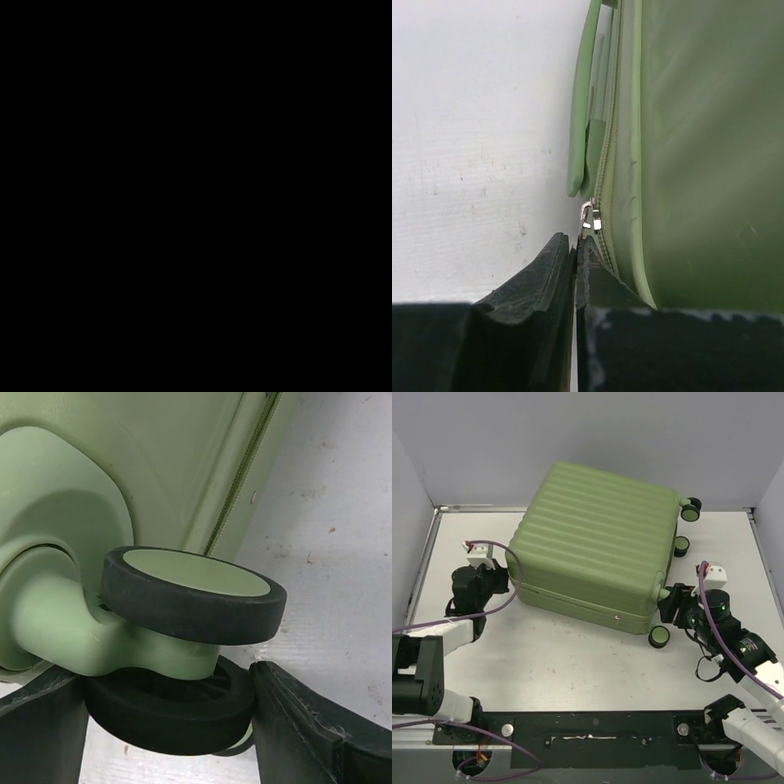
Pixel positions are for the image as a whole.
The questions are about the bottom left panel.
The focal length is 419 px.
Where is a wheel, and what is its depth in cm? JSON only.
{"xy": [168, 716], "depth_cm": 10.2}
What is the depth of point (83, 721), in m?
0.128
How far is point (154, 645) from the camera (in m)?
0.108
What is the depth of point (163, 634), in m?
0.100
